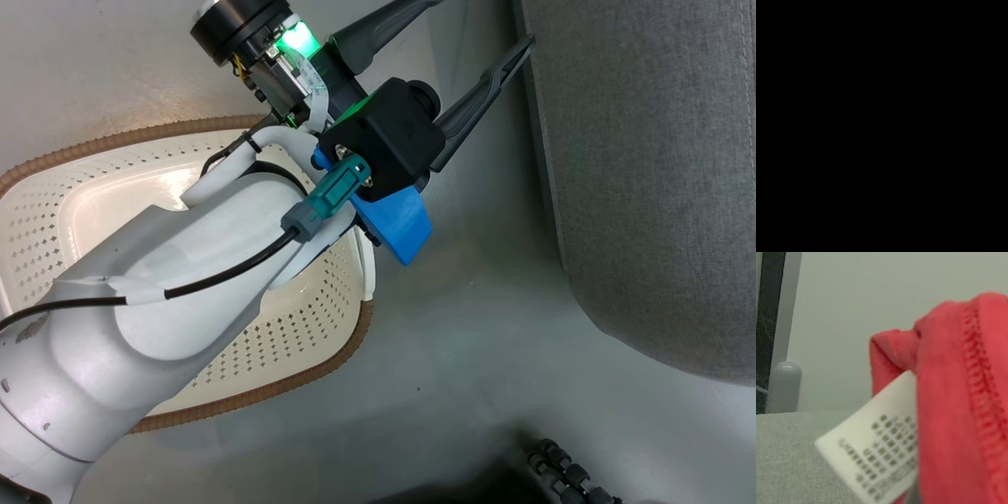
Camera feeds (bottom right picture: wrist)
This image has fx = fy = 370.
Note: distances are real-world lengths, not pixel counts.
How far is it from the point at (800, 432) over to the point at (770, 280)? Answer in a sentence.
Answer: The direct distance between the point at (800, 432) and the point at (770, 280) works out to 26.7 cm.
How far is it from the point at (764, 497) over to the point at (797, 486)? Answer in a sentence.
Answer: The direct distance between the point at (764, 497) and the point at (797, 486) works out to 1.9 cm.
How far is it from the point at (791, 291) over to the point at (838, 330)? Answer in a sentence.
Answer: The direct distance between the point at (791, 291) and the point at (838, 330) works out to 8.3 cm.
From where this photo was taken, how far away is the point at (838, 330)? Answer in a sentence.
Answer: The picture puts the point at (838, 330) at a depth of 57.1 cm.
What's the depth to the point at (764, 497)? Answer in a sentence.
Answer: From the lens, the point at (764, 497) is about 25.4 cm away.
